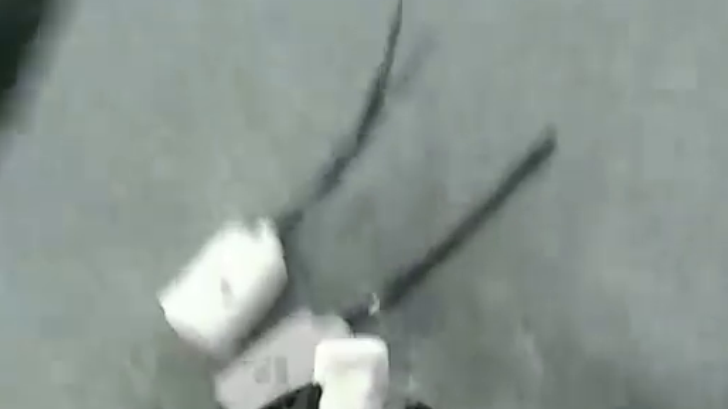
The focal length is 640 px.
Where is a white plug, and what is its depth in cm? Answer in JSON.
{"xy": [214, 303], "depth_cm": 25.8}
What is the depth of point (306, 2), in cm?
33.5
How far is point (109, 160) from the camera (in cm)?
31.2
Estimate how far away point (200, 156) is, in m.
0.308
